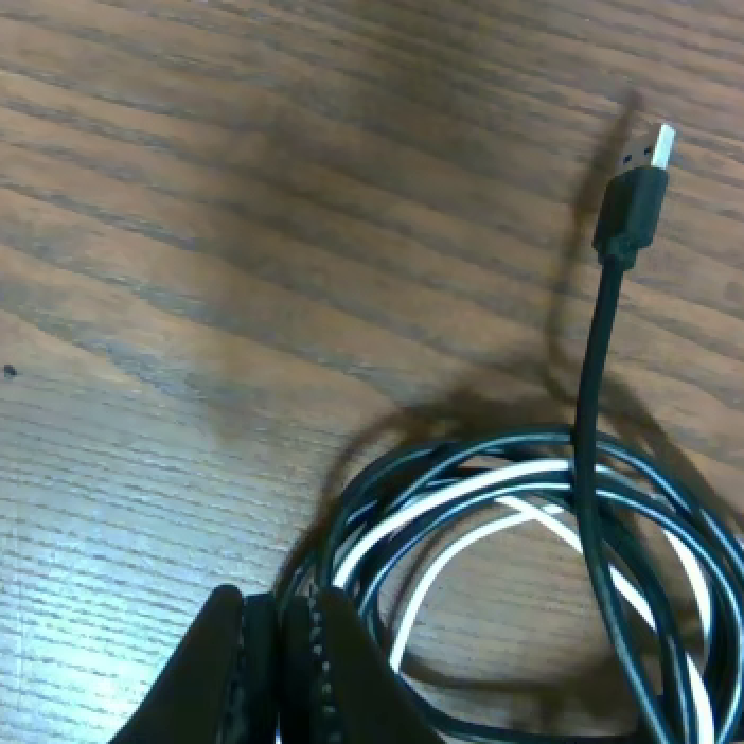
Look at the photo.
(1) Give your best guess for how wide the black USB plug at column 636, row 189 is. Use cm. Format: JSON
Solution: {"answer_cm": 1.3}
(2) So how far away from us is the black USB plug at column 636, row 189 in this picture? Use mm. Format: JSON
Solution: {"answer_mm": 158}
